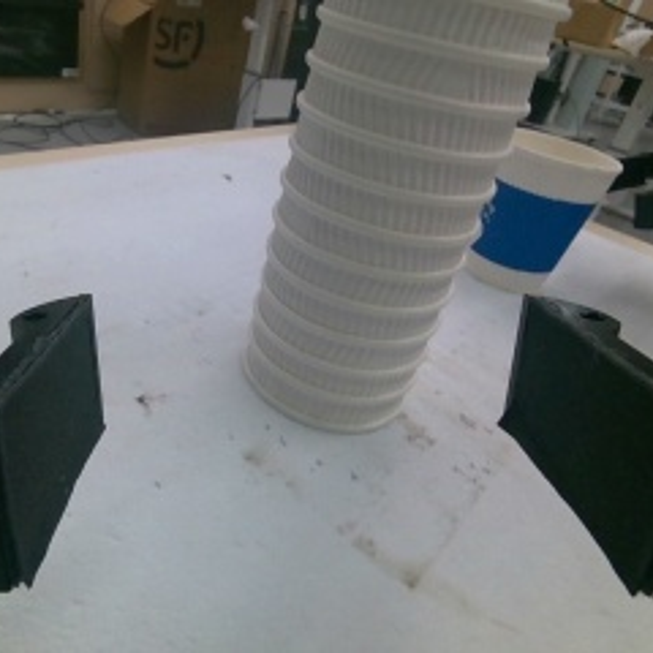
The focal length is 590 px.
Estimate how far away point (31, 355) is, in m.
0.082
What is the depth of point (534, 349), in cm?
10.1
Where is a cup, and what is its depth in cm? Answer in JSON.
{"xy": [556, 172], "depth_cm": 35.2}
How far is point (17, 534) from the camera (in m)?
0.075
